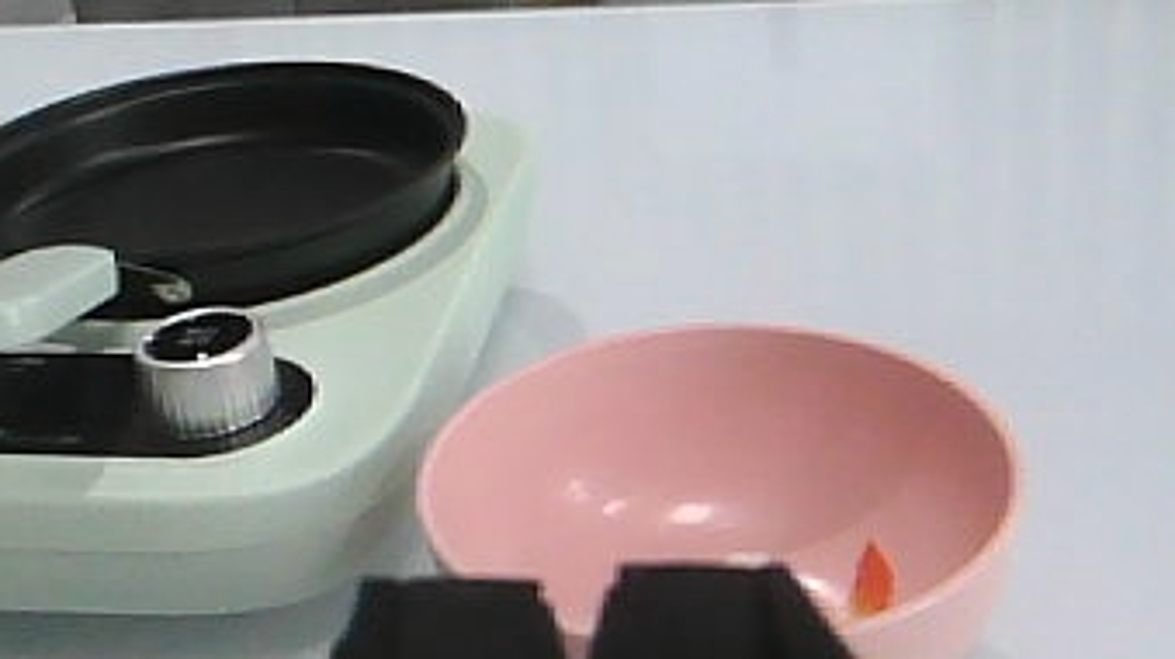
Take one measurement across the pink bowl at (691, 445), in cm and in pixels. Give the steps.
True size ≈ 12.6 cm
Opposite edges: (425, 463), (1006, 537)
Size in the image = √((1006 − 425)² + (537 − 463)²) = 586 px
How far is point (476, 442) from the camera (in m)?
0.400
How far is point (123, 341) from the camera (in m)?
0.453
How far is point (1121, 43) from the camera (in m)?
0.788
